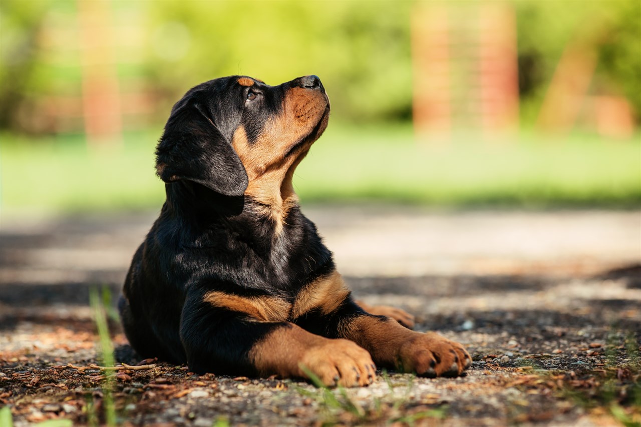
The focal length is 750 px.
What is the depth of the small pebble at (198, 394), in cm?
274.2
